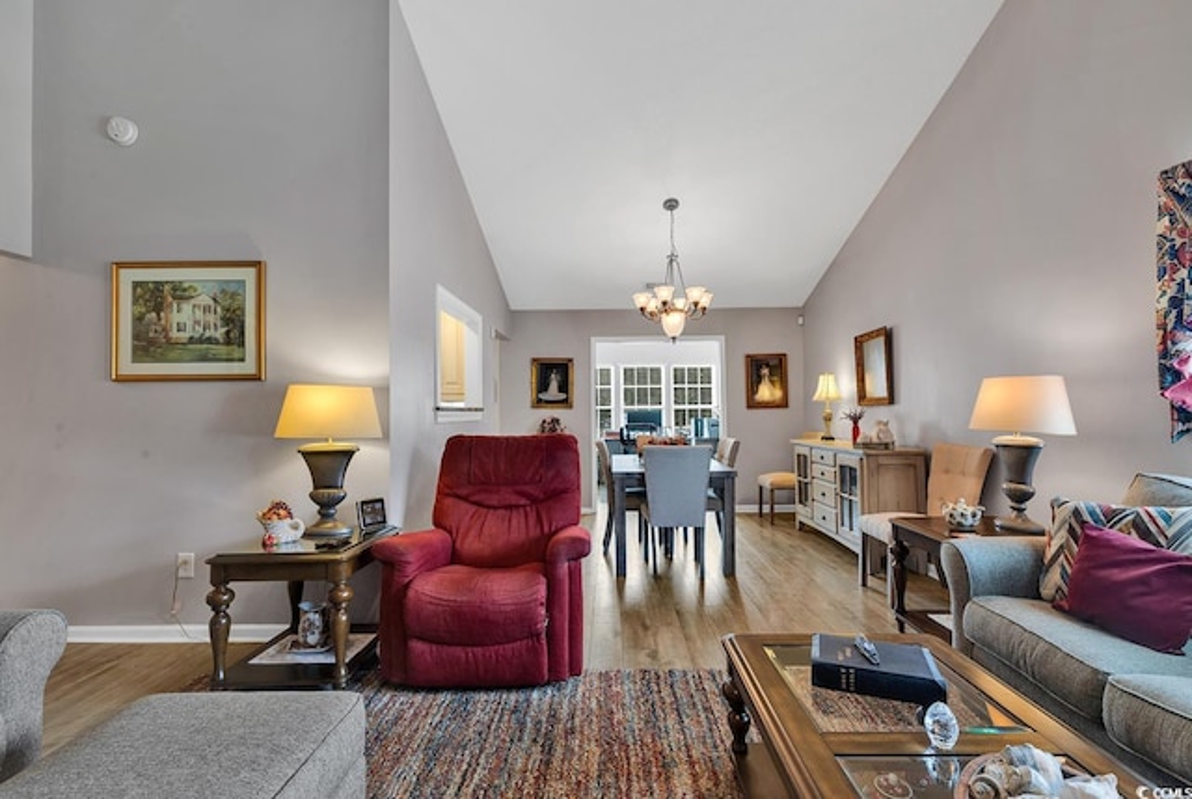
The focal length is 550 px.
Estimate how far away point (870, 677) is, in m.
1.404
